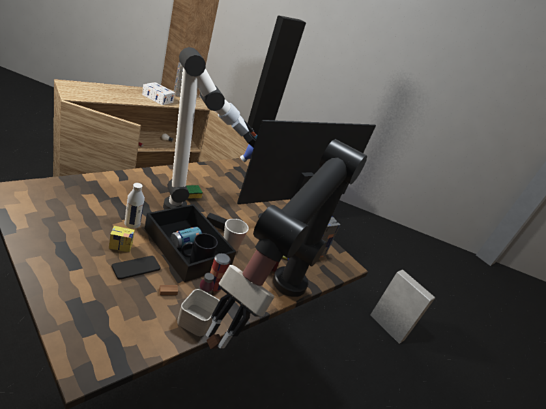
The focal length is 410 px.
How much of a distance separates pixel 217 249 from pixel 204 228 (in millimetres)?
103

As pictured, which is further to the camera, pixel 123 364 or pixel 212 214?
pixel 212 214

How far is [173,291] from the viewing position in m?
1.32

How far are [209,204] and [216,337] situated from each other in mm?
824

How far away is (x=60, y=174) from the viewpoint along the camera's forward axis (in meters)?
2.31

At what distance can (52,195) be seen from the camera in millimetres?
1543

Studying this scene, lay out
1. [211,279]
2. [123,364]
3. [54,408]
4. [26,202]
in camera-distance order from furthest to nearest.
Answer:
[54,408], [26,202], [211,279], [123,364]

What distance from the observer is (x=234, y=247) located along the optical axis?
1.56 metres

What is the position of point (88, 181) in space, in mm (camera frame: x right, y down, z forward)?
(-756, -94, 1678)

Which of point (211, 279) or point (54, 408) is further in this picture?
point (54, 408)

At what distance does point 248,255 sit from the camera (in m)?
1.59

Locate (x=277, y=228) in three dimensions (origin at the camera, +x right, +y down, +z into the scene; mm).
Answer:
(11, 60, 1023)

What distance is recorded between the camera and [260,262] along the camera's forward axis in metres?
1.04

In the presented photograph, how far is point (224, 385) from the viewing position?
2.06 m

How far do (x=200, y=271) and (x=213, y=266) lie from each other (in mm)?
88

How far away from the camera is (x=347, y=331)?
8.563 ft

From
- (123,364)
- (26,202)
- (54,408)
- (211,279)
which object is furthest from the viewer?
(54,408)

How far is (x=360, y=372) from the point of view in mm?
2378

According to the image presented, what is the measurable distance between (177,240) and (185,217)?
189mm

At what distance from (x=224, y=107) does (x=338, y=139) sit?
489 millimetres

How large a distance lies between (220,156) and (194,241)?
1263mm

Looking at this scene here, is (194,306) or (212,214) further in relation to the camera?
(212,214)

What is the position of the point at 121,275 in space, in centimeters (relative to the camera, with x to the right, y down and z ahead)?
(-48.7, 22.8, 132.0)
